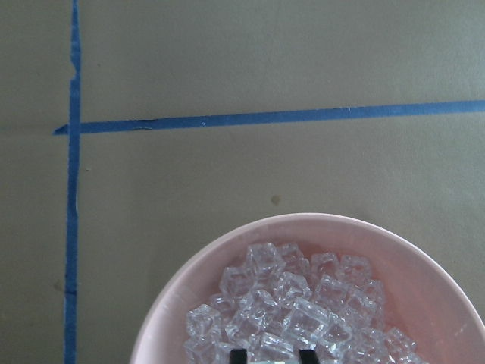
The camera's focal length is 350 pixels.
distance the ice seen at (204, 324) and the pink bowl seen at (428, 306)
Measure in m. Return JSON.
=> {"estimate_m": 0.147}
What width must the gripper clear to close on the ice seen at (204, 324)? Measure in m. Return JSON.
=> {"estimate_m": 0.024}
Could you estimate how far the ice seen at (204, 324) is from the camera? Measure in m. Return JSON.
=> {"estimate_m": 0.247}
